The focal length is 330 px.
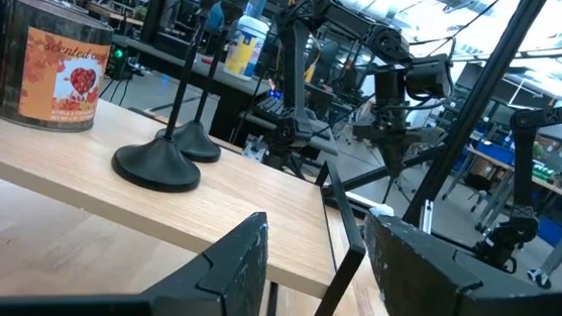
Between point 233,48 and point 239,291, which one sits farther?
point 233,48

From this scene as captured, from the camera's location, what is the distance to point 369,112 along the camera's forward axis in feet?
2.09

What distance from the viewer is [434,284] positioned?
6.5 centimetres

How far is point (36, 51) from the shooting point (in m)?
0.24

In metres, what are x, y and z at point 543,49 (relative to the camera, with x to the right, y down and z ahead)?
(2.935, -1.207, 3.607)

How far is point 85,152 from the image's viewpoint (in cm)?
25.3

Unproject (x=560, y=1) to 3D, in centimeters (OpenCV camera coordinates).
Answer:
(297.6, -166.4, 344.8)

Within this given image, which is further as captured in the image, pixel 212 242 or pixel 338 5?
pixel 338 5

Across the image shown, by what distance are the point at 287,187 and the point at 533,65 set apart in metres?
4.88

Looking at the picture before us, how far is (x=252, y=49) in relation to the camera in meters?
1.24

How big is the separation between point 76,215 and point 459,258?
1.465 ft

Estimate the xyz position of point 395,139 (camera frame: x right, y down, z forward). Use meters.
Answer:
(0.222, -0.035, 0.632)

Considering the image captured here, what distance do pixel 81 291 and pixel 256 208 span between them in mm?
191

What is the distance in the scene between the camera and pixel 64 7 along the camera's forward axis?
0.854 feet

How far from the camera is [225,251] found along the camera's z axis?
75mm

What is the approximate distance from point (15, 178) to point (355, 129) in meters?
0.55

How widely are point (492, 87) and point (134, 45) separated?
3.442 feet

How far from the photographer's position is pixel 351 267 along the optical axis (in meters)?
0.20

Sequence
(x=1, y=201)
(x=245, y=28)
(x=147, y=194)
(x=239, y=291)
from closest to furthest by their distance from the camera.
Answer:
1. (x=239, y=291)
2. (x=147, y=194)
3. (x=1, y=201)
4. (x=245, y=28)

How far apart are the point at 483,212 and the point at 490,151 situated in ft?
3.35

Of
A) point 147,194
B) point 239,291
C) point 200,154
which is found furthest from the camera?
point 200,154

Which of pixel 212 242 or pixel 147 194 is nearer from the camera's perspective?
pixel 212 242

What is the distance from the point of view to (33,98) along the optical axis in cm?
25.1
